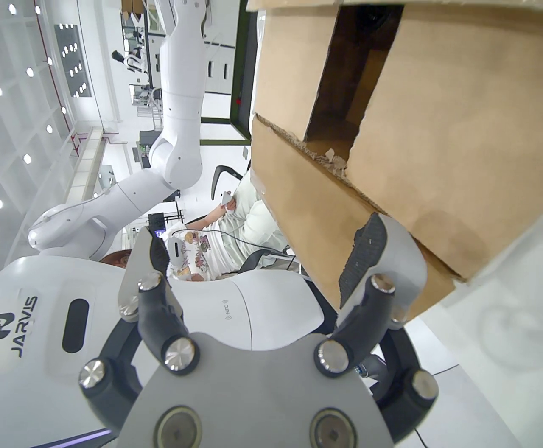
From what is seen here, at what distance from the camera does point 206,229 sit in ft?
3.43

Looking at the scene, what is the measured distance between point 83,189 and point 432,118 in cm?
694.6

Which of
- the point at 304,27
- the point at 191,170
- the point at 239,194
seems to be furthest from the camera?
the point at 239,194

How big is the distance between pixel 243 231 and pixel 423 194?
823 mm

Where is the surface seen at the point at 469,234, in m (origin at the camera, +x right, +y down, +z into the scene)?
(0.110, 0.010, 0.099)

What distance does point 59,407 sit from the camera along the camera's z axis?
0.19 m

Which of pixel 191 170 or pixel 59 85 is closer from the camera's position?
pixel 191 170

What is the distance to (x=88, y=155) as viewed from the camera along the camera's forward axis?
17.732 ft

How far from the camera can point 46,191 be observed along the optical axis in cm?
456.3

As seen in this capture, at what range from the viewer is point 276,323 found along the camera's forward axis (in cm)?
40.0

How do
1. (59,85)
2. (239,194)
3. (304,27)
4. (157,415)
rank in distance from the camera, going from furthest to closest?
1. (59,85)
2. (239,194)
3. (304,27)
4. (157,415)

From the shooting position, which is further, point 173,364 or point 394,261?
point 394,261

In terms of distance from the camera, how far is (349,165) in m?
0.17

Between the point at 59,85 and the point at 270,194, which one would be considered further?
the point at 59,85

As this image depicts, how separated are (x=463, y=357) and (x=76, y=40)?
7663 millimetres

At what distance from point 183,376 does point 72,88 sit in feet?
25.43

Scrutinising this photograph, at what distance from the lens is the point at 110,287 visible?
30.4cm

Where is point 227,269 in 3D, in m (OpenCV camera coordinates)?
(-0.170, 0.260, 0.979)

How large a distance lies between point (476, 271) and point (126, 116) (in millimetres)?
7306

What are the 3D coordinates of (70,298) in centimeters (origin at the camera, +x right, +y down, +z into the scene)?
(-25.7, 11.1, 25.9)

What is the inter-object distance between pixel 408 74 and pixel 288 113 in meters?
0.14

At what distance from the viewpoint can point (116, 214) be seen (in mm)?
440

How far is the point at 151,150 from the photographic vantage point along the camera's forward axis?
48.0 centimetres
